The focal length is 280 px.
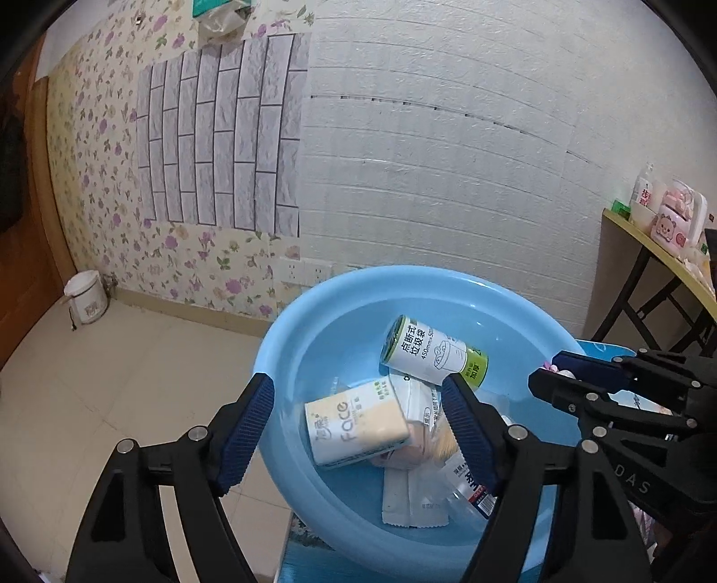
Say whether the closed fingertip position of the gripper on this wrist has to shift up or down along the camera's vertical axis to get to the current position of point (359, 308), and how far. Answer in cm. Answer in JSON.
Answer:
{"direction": "up", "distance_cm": 3.1}

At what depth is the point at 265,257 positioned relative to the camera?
835 millimetres

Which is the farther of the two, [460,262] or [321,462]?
[460,262]

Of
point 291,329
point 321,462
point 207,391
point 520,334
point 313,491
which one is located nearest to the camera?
point 313,491

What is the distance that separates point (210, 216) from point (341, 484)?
868mm

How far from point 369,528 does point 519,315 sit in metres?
0.224

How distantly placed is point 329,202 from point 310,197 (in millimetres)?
53

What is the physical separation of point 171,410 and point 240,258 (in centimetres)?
60.2

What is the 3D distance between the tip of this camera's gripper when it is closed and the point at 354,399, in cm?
5.4

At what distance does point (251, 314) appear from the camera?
0.993m

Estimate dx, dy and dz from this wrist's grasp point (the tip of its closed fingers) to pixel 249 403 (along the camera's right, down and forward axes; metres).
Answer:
(-0.040, 0.002, -0.039)

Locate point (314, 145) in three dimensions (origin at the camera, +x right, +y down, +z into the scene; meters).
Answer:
(-0.110, -0.402, 0.613)

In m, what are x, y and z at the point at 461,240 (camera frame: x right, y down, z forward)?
(0.285, -0.177, 0.709)

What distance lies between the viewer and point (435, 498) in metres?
0.160

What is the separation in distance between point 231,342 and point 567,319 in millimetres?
1307

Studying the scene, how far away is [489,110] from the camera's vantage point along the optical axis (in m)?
0.488

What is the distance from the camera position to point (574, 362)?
0.435 ft

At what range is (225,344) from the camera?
1025 millimetres

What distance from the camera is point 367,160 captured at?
0.622 m

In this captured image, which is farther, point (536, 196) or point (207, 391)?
point (207, 391)

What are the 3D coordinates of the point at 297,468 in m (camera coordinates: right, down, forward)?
(-0.026, 0.072, 0.103)

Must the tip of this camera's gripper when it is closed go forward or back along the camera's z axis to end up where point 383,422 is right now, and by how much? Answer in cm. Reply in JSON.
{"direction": "forward", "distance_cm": 3.0}

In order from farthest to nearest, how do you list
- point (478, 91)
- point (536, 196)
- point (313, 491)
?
point (536, 196) → point (478, 91) → point (313, 491)

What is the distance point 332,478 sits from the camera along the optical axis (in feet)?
0.517

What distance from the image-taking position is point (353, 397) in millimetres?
178

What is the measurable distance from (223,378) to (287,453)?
946mm

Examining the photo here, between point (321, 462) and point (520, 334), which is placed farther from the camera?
point (520, 334)
